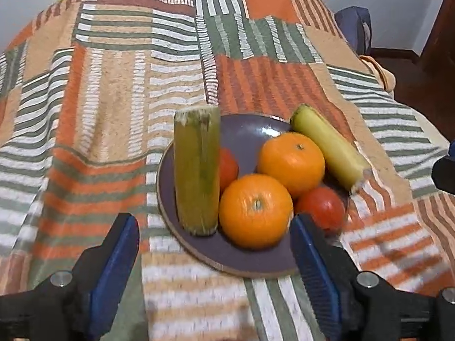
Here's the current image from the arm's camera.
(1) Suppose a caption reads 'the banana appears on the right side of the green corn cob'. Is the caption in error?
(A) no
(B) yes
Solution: (A) no
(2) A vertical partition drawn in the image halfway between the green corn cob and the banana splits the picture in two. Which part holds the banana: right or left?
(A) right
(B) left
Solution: (A) right
